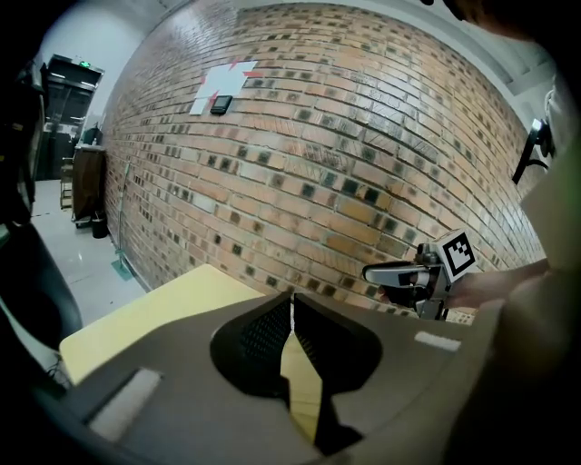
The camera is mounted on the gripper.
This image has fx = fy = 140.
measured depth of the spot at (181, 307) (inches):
12.5
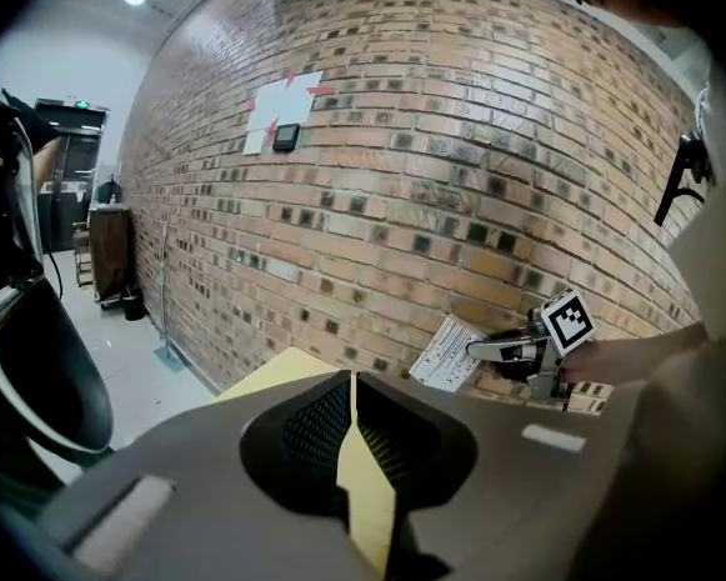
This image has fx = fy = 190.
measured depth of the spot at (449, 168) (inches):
15.0
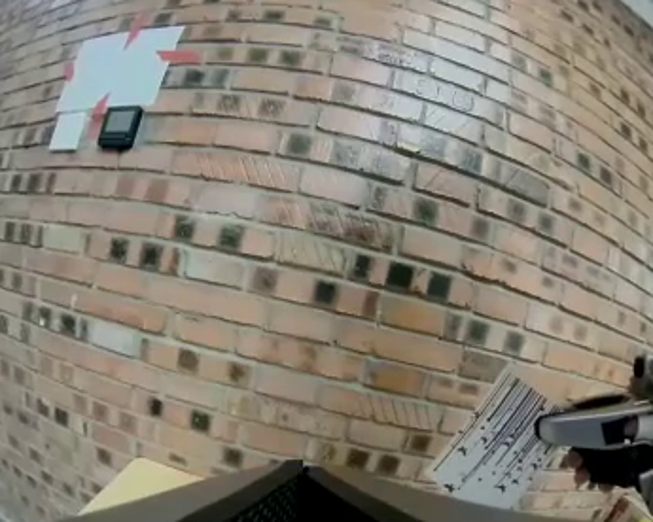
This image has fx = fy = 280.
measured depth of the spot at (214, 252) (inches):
19.5
